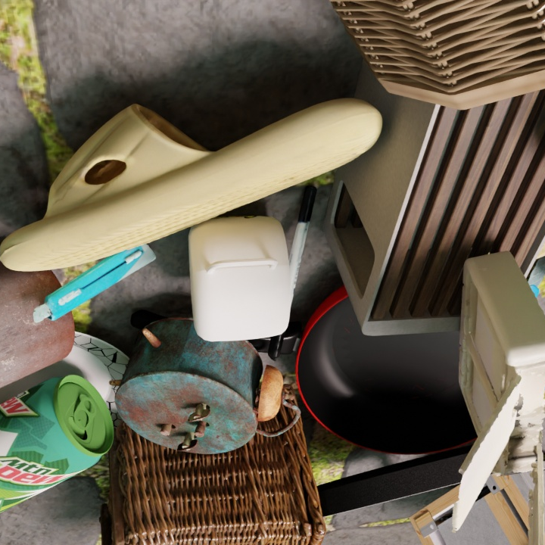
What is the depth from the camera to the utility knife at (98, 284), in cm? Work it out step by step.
Edge pixels: (33, 318), (150, 247)
Physical size across the line of sight ≈ 9.9 cm
Size in the image = √((150 − 33)² + (318 − 247)²) = 137 px
Focal length ≈ 690 px
Depth = focal length × physical size ÷ size in the image = 690 × 9.9 ÷ 137 = 49.9 cm
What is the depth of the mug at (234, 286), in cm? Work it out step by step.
Edge pixels: (240, 217), (240, 340)
Physical size across the line of sight ≈ 9.2 cm
Size in the image = 340 − 217 = 123 px
Depth = focal length × physical size ÷ size in the image = 690 × 9.2 ÷ 123 = 51.6 cm
